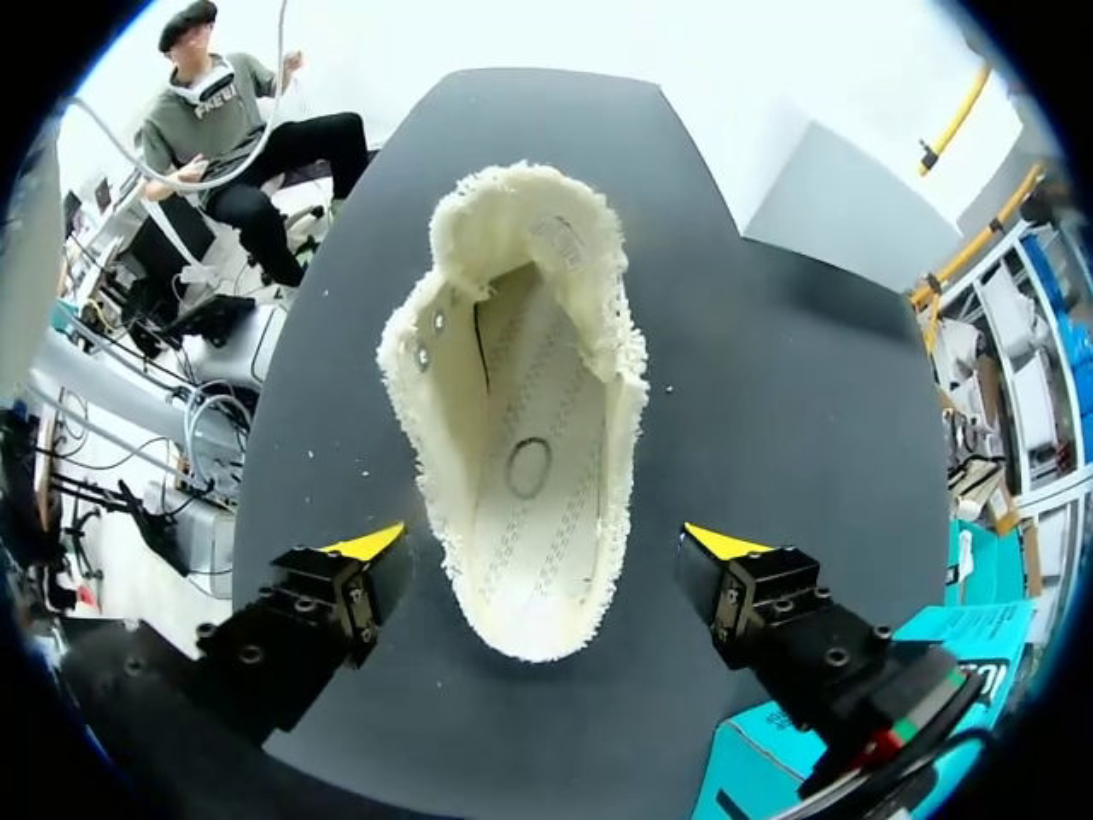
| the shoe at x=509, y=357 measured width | 7.7 cm |
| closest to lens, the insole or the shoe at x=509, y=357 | the insole |
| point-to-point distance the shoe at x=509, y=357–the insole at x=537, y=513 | 8.8 cm |
